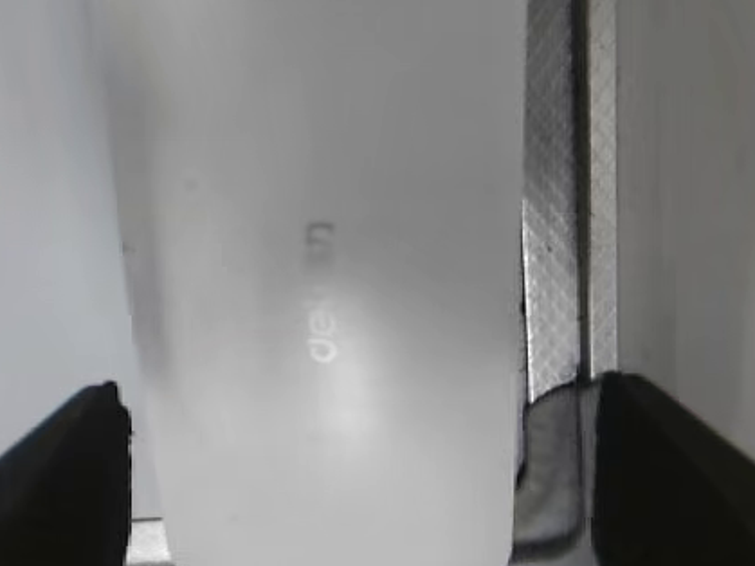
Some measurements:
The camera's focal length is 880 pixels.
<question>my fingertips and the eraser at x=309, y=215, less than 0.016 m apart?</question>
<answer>No.</answer>
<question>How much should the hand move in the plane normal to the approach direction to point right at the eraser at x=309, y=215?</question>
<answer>0.007 m left, then 0.023 m up.</answer>
